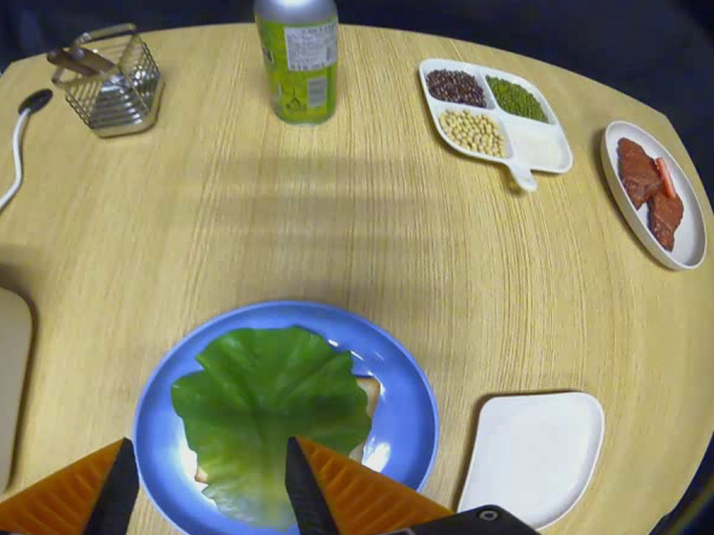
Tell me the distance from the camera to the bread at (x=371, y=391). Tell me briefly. I'd estimate 10.1 inches.
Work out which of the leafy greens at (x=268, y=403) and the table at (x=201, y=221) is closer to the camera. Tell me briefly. That would be the leafy greens.
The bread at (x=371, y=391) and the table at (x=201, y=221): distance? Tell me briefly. About 8.1 inches apart.
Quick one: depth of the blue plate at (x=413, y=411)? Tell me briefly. The blue plate at (x=413, y=411) sits about 10.0 inches away.
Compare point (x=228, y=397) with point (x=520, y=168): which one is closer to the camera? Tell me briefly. Point (x=228, y=397) is nearer.
